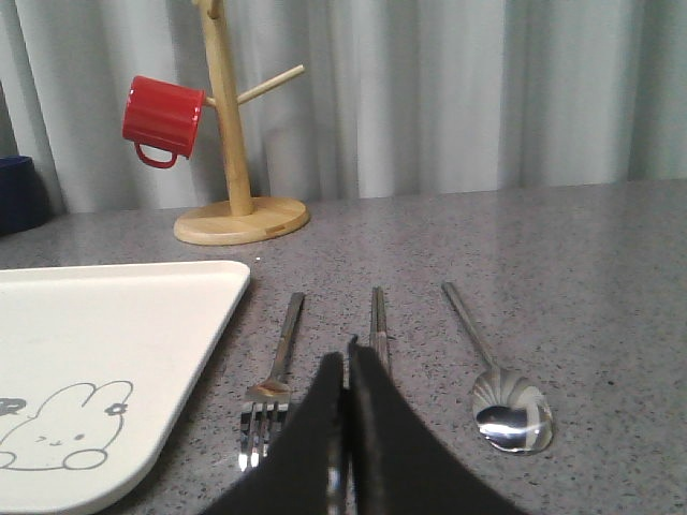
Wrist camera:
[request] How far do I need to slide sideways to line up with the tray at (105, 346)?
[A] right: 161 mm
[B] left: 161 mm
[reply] [B]
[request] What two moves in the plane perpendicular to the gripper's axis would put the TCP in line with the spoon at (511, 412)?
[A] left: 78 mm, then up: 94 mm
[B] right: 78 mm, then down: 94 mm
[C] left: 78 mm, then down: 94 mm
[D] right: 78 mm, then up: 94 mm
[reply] [B]
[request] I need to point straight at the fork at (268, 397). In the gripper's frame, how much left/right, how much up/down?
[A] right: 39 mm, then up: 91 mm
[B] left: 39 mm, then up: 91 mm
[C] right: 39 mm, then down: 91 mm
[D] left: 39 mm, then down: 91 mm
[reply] [D]
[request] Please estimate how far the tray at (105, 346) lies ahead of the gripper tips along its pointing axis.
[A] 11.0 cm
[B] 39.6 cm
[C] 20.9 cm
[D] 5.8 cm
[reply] [C]
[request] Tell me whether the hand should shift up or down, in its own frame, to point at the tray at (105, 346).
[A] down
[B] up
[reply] [A]
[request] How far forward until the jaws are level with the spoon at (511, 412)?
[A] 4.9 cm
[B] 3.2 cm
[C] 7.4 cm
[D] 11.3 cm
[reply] [D]
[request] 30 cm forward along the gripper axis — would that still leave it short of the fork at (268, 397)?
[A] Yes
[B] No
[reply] [B]
